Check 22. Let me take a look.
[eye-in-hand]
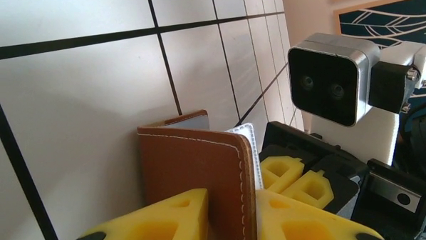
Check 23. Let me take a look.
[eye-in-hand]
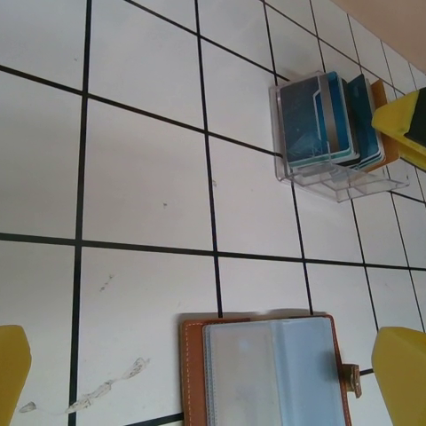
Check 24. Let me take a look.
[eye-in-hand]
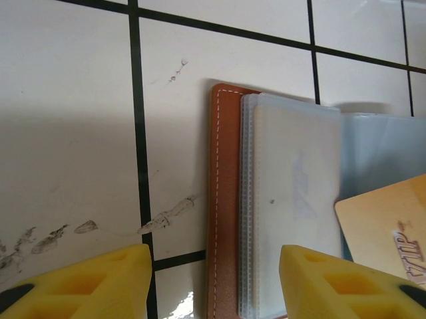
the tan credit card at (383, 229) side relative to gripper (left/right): Right.
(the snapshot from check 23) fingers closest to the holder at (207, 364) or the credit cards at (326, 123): The holder.
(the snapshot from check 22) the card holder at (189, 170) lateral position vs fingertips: 15 mm to the left.
